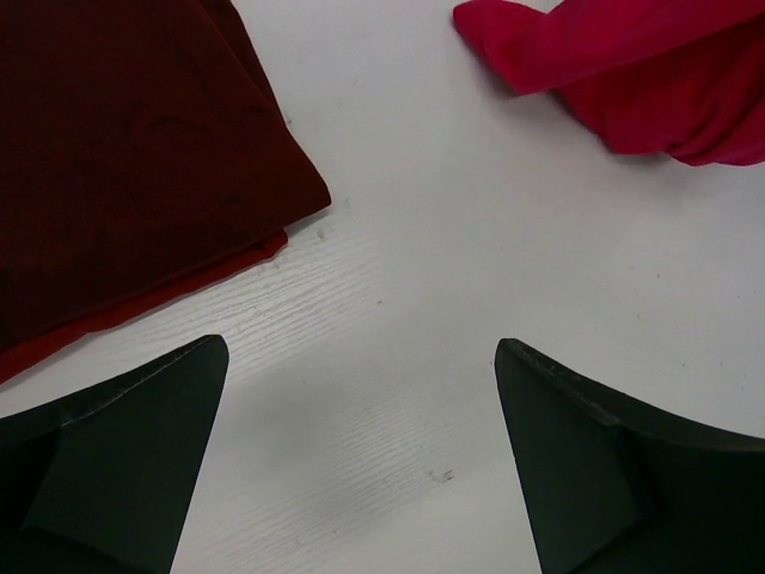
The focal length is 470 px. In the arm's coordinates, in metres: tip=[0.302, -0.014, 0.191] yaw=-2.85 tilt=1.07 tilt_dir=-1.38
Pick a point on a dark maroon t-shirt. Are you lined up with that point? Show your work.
Dark maroon t-shirt: pixel (120, 156)
Going straight down, the gripper lands at: (322, 362)
Gap right in the image ≈ -0.123 m
Gap up in the image ≈ 0.115 m
Image right, in the arm's axes = (cos(yaw), sin(yaw)) = (cos(-2.85), sin(-2.85)) = (-0.958, -0.287)
Image up, in the arm's axes = (-sin(yaw), cos(yaw)) = (0.287, -0.958)
Move = gap right * image right + gap up * image up = -0.123 * (-0.958, -0.287) + 0.115 * (0.287, -0.958) = (0.151, -0.075) m
Target = tip + move = (0.302, -0.014) + (0.151, -0.075) = (0.453, -0.089) m
Length of the move = sqrt(0.151^2 + (-0.075)^2) = 0.169 m
Lined up (within 0.02 m)? 0.169 >= 0.02, so no
